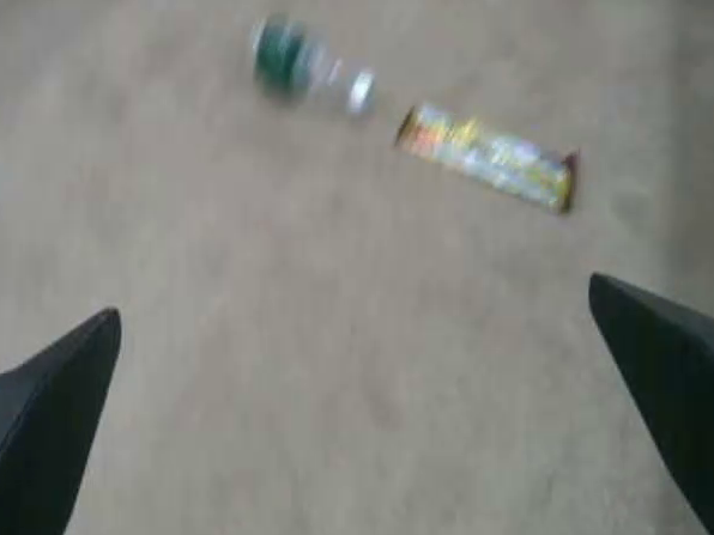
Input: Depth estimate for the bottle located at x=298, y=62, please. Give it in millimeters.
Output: 716 mm
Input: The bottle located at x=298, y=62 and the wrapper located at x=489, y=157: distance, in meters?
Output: 0.244 m
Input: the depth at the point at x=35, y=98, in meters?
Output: 0.714 m
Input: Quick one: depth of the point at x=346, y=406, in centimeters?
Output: 50.3 cm
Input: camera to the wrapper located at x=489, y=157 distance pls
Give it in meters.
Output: 0.707 m
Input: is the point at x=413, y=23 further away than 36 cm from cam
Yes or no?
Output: Yes
